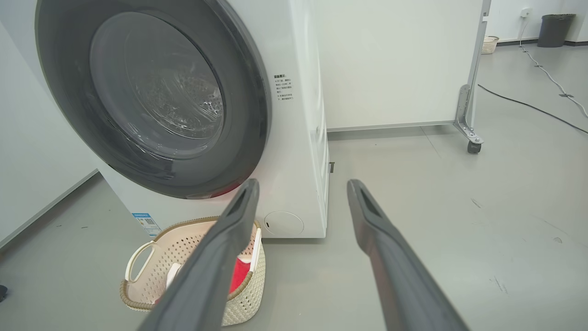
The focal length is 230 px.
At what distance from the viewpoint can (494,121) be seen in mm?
1072

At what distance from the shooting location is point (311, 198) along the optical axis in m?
0.544

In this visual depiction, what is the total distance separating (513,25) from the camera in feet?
7.889

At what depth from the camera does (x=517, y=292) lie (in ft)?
1.487

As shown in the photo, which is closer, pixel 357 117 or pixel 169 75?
pixel 169 75

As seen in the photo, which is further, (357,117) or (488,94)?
(488,94)

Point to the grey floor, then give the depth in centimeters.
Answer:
(459,230), 61.1 centimeters

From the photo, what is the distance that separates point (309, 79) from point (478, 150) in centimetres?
82.8

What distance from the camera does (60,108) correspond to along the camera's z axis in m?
0.453

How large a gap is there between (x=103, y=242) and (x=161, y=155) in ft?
1.773

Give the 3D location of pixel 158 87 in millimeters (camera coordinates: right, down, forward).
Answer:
(-285, -199, 471)

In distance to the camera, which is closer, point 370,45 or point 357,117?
point 370,45

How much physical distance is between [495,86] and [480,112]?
0.520 metres

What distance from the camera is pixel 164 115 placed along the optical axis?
509 mm

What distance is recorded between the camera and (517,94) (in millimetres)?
1292

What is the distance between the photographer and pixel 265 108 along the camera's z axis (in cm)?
39.0

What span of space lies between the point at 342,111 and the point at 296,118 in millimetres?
657

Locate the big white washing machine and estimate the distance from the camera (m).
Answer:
(303, 119), 0.432 m

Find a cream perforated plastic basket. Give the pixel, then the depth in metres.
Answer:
(156, 258), 0.548 metres

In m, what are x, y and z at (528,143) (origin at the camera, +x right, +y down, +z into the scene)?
(0.975, -0.154, 0.876)
